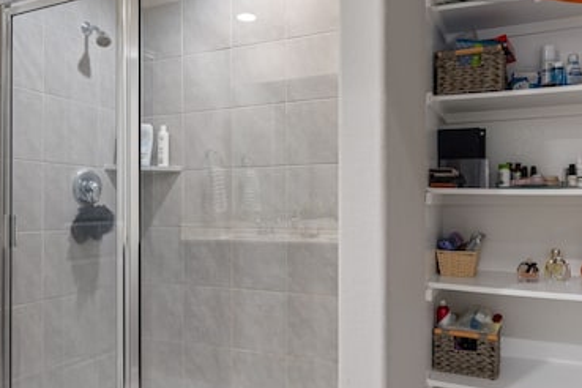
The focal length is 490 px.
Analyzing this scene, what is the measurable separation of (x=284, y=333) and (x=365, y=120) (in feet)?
4.51

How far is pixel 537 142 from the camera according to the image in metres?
1.89

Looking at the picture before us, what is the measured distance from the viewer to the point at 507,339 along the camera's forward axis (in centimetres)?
194

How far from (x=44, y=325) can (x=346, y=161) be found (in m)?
1.55

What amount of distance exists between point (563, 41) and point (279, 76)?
1144mm

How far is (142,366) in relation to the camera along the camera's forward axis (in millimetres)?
1829

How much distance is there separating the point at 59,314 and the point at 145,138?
84 centimetres

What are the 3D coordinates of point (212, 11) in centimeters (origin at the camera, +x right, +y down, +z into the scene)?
(-33, -78, 214)

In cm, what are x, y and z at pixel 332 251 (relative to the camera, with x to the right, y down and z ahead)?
(19, 26, 219)

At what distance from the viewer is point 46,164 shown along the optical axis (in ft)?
6.74

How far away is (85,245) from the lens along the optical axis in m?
2.01

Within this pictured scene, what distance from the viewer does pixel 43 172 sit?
80.7 inches

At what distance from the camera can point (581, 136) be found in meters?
1.82

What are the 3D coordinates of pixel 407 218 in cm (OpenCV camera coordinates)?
(34, 7, 143)

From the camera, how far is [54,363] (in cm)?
205

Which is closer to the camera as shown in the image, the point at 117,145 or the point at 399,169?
the point at 399,169

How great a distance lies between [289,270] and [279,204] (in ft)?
1.02

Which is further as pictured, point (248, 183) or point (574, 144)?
point (248, 183)

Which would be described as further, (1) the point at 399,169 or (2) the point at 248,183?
(2) the point at 248,183

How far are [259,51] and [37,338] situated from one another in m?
1.55

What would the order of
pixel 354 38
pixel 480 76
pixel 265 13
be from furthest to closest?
pixel 265 13, pixel 480 76, pixel 354 38

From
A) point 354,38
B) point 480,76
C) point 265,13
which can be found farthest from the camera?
point 265,13

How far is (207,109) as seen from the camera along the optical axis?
2264mm
